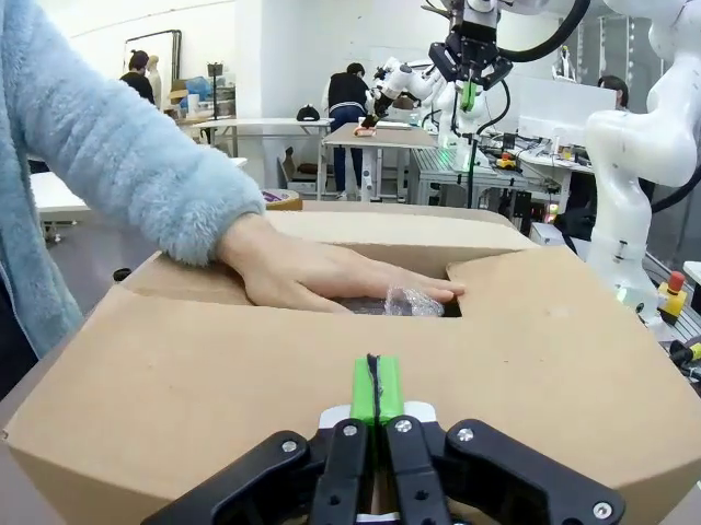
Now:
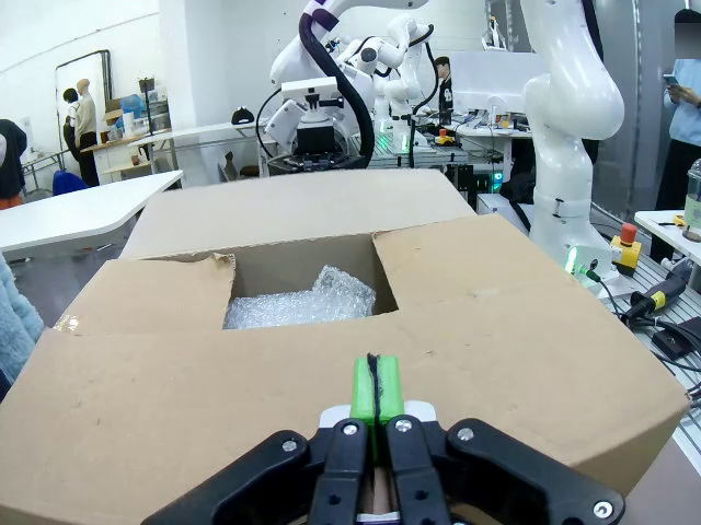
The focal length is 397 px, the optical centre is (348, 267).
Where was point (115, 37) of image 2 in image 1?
[189, 19]
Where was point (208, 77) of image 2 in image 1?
[278, 70]
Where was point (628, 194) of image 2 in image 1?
[677, 242]
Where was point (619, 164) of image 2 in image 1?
[672, 211]
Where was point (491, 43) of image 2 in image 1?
[561, 72]
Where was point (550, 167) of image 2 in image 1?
[611, 207]
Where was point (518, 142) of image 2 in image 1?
[577, 176]
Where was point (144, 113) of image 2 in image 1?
[209, 97]
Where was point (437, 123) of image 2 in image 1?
[500, 145]
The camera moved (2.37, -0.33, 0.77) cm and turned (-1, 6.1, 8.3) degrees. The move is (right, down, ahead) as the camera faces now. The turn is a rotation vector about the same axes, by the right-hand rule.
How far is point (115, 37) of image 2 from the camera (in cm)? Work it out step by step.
In image 1: (189, 19)
Lens distortion: too large to triangulate
Estimated depth ≈ 374.8 cm
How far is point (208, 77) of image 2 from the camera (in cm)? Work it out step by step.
In image 1: (278, 70)
Lens distortion: too large to triangulate
Estimated depth ≈ 334.9 cm
